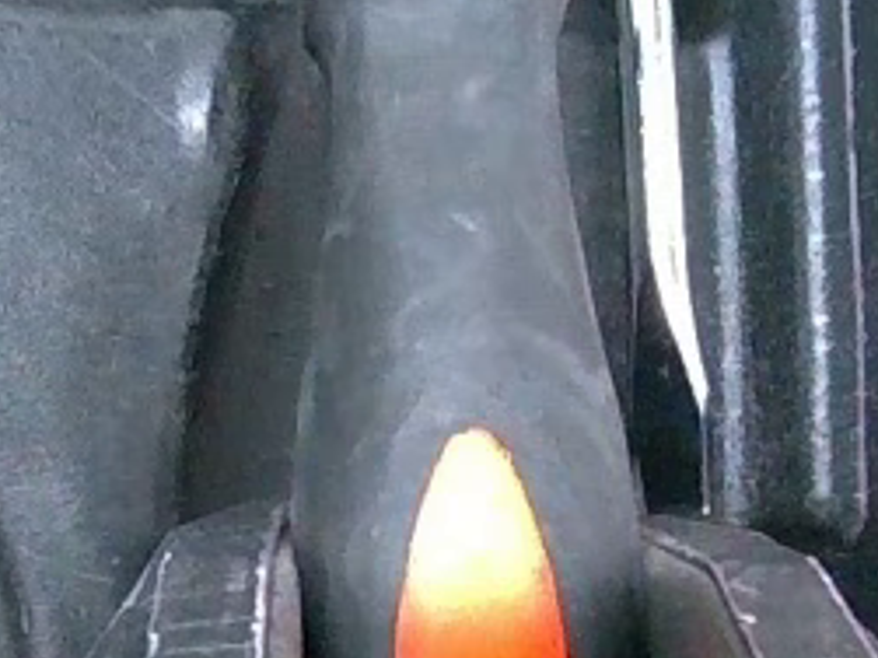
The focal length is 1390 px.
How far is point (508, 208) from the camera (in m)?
0.084
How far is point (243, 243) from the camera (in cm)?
10.1
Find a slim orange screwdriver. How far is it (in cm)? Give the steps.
Position in the image: (463, 523)
Edge pixels: (316, 338), (596, 329)
Apparent size = sqrt((596 - 316)^2 + (338 - 329)^2) = 280 px
Physical size: about 1.7 cm
Distance from the camera = focal length * physical size / apparent size = 1390 * 1.7 / 280 = 8.4 cm
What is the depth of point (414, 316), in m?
0.082
